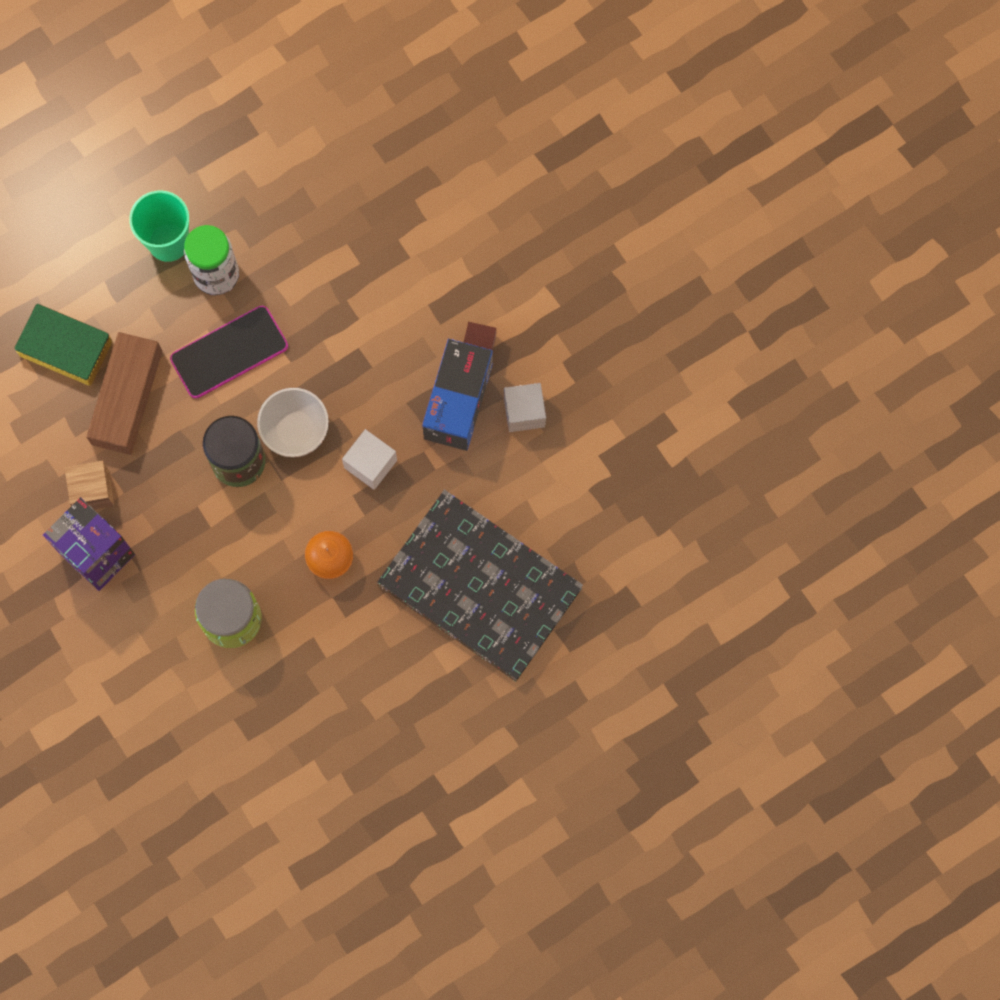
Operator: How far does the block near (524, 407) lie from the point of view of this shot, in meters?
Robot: 3.08 m
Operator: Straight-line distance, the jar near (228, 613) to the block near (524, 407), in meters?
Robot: 0.49 m
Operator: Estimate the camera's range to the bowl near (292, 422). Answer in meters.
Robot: 3.12 m
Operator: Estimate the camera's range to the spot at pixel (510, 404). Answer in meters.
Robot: 3.08 m
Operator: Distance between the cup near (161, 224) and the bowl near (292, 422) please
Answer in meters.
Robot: 0.34 m
